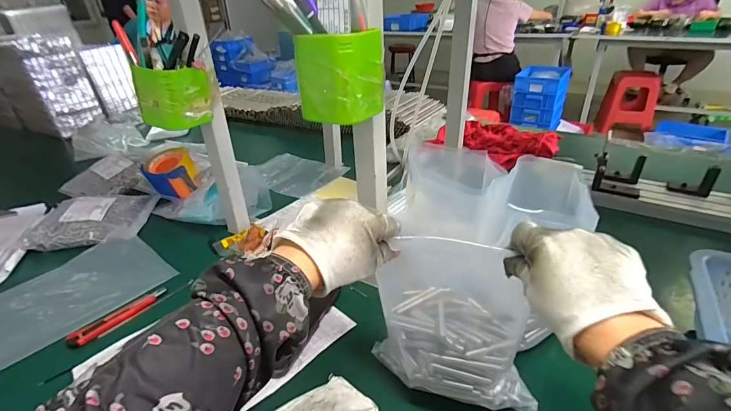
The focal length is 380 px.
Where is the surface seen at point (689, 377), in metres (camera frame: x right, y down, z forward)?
(0.164, 0.087, 0.192)

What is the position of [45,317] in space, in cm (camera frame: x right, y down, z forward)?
(-48.4, 16.9, 57.3)

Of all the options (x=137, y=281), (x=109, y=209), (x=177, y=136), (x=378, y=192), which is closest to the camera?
(x=378, y=192)

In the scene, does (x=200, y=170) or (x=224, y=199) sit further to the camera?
(x=200, y=170)

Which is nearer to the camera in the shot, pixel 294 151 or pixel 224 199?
pixel 224 199

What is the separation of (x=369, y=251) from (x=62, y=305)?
0.564m

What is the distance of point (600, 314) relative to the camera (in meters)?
0.234

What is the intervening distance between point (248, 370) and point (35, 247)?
2.298ft

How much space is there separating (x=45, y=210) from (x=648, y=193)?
4.239 ft

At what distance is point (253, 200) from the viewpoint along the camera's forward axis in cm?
77.5

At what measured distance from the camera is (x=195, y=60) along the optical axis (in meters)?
0.524

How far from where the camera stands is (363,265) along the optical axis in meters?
0.319

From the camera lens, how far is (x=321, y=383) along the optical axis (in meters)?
0.439

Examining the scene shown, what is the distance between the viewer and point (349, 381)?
1.443 feet

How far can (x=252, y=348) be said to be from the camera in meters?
0.252

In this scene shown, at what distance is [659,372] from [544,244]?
0.100 metres

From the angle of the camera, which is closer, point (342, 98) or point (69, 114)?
point (342, 98)

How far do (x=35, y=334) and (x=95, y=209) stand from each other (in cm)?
30.0

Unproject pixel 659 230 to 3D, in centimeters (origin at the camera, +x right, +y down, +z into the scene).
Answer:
(61.3, 5.3, 79.1)

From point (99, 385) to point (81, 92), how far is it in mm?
1584

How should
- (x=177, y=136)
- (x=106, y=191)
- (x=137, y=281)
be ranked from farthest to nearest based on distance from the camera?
(x=177, y=136) → (x=106, y=191) → (x=137, y=281)

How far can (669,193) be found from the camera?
0.757m

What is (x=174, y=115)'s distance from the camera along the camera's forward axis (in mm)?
528
